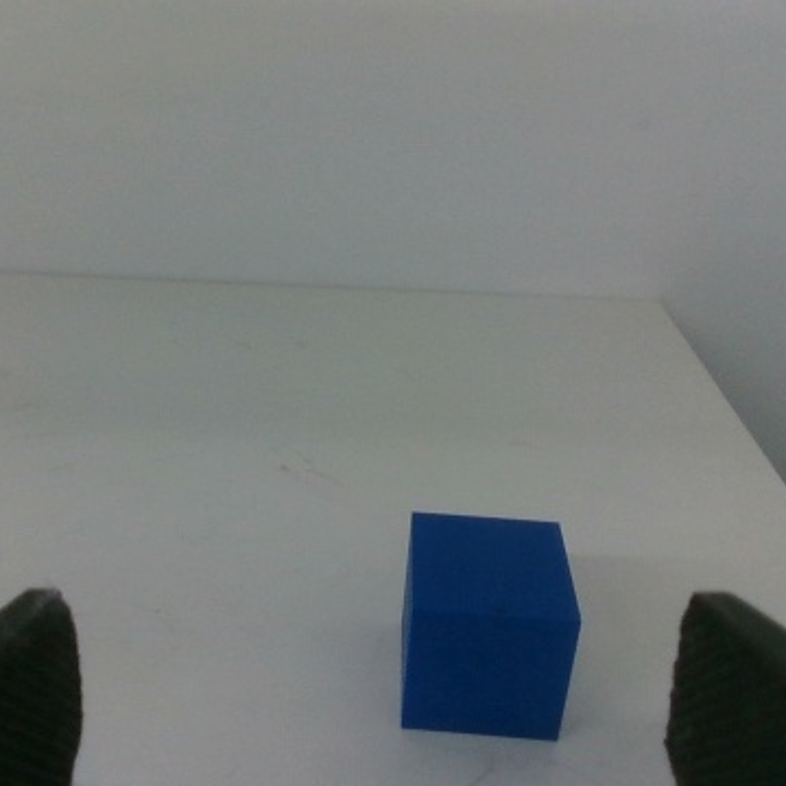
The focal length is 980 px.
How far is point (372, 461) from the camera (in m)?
0.456
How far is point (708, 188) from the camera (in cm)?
61.5
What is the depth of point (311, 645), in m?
0.347
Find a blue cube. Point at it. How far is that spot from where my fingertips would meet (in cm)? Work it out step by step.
Where the fingertips would meet: pixel (376, 664), depth ~ 11.9 cm
Blue cube: pixel (487, 623), depth ~ 28.6 cm
Ahead = object depth - fingertip depth = 28.6 - 11.9 = 16.7 cm
Right of the fingertips ~ 4.3 cm
Down from the fingertips ~ 3.3 cm
Distance = sqrt(ahead**2 + right**2 + down**2) = sqrt(16.7**2 + 4.3**2 + 3.3**2) = 17.6 cm
